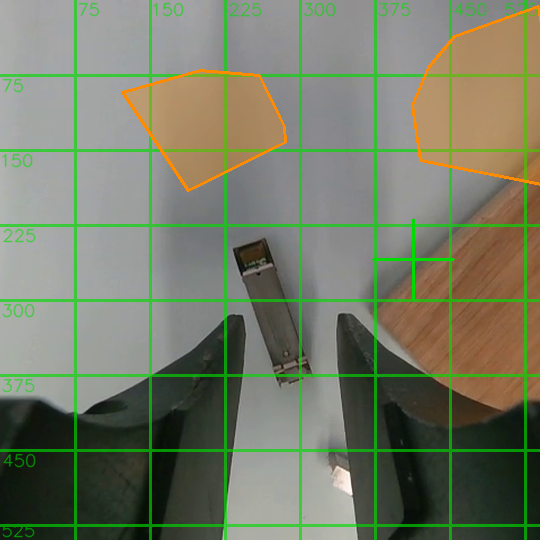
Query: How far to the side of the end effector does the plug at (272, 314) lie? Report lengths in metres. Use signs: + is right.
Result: -0.007
